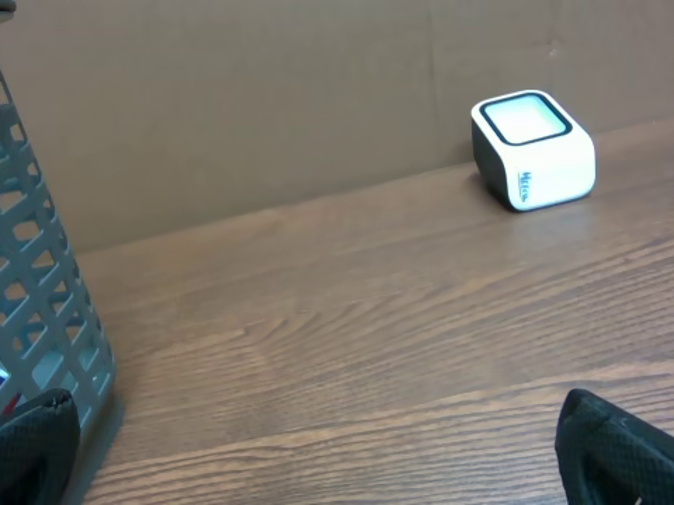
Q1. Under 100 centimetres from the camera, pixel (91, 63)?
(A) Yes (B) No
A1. (A)

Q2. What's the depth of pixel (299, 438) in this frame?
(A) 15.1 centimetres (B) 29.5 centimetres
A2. (B)

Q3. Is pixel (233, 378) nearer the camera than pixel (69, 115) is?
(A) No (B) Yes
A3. (B)

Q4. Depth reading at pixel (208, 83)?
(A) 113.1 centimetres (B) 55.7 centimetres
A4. (B)

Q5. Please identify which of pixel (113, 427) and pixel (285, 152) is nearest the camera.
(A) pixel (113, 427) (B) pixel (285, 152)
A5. (A)

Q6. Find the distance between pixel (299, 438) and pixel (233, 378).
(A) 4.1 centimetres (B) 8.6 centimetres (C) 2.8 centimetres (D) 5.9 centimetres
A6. (B)

